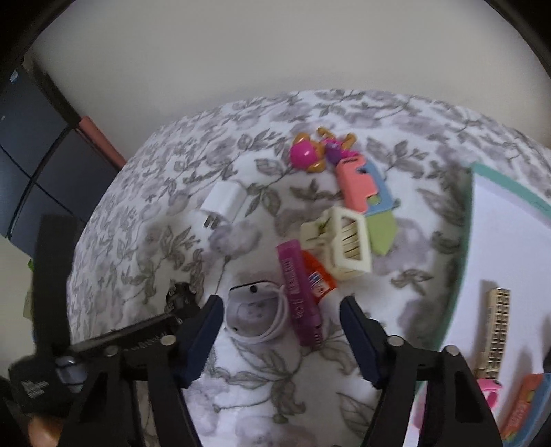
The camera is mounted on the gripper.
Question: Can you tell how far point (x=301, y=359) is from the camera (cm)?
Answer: 14.8 cm

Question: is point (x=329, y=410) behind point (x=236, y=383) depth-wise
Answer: no

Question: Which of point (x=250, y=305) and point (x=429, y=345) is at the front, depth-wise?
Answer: point (x=429, y=345)

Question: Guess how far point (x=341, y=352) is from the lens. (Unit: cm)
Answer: 14.1 cm

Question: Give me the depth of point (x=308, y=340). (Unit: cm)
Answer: 14.9 cm

